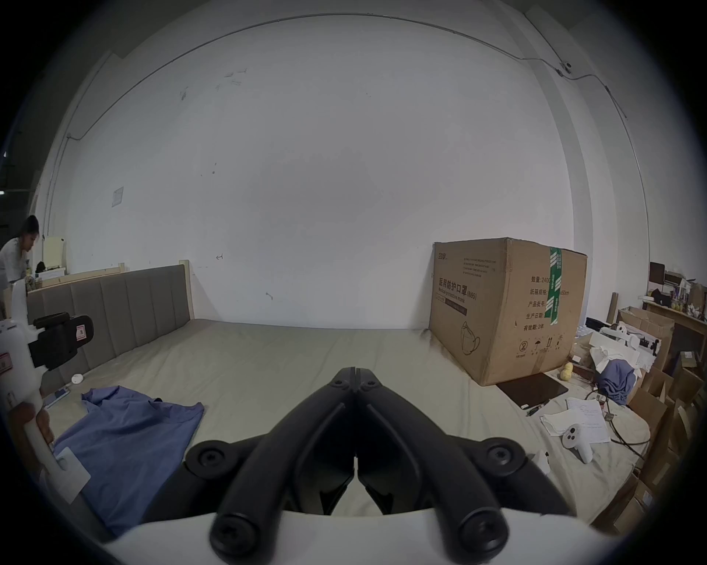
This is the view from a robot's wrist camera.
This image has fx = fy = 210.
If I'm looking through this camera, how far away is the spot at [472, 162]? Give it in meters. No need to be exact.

Depth: 1.02 m.

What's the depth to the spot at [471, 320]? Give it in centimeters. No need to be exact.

Roughly 71 cm.

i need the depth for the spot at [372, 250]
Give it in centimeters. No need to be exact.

Roughly 111 cm.

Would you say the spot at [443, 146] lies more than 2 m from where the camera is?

no

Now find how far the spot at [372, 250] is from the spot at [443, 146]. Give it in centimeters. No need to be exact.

approx 79 cm

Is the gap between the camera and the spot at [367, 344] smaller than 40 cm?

no

